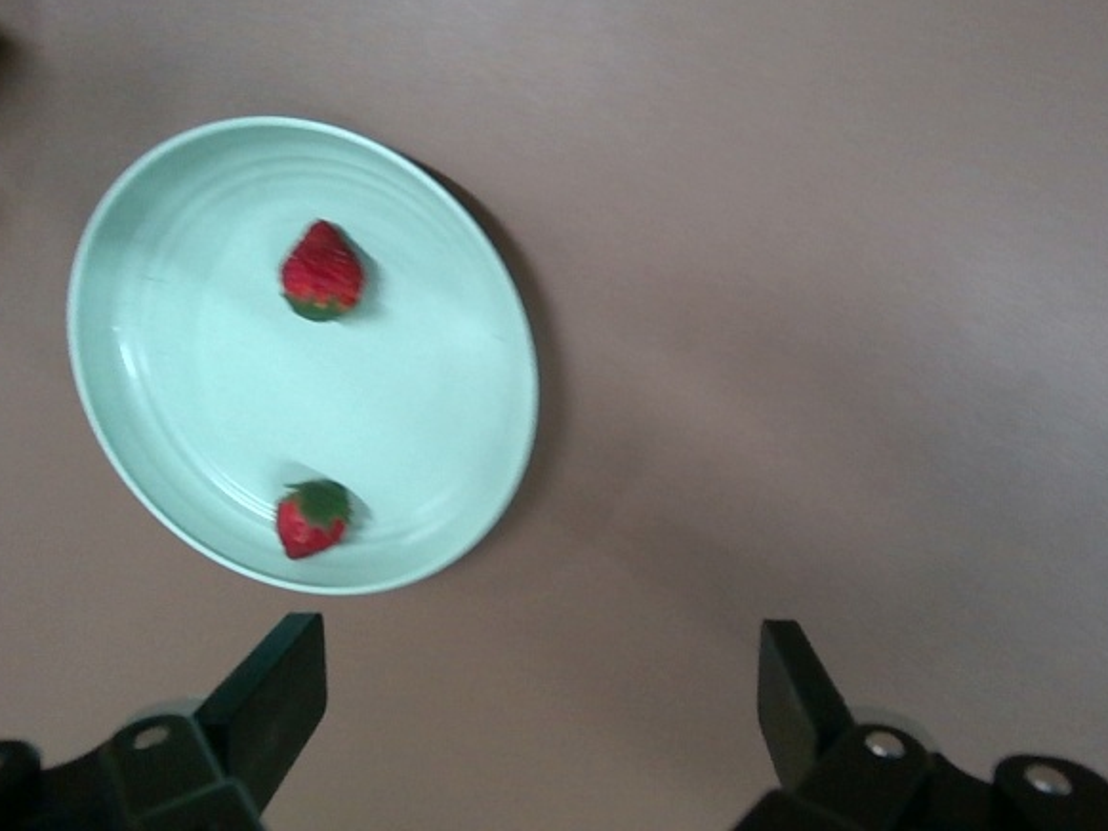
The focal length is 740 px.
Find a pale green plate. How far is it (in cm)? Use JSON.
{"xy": [414, 374], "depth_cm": 31.4}
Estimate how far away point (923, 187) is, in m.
0.270
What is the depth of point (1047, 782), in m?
0.094
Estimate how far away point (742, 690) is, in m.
0.340
